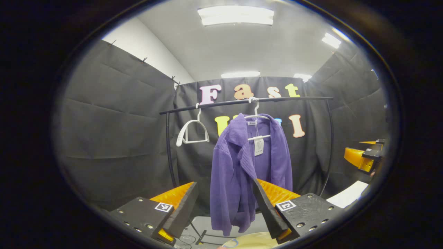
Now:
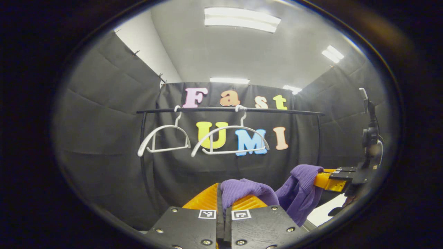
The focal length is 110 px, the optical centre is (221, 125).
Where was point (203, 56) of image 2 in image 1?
[210, 55]
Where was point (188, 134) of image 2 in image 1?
[207, 129]
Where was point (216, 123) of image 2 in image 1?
[234, 117]
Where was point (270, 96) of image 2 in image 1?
[281, 86]
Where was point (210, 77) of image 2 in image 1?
[221, 74]
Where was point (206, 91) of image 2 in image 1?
[220, 87]
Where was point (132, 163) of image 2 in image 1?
[157, 163]
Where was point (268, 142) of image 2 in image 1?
[285, 130]
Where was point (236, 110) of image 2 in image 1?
[250, 101]
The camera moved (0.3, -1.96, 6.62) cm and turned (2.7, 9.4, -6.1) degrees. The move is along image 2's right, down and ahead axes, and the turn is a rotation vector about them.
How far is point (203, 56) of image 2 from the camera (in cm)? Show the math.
In image 1: (210, 55)
Lens distortion: too large to triangulate
Estimated depth: about 194.1 cm
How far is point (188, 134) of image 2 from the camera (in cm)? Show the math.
In image 1: (207, 129)
Lens distortion: small
Without the rotation = (207, 129) rotated by (-2.7, -9.4, 6.1) degrees = (187, 132)
Parallax in y = 132 - 134 = -2 px, too small to triangulate
Estimated depth: about 111.1 cm
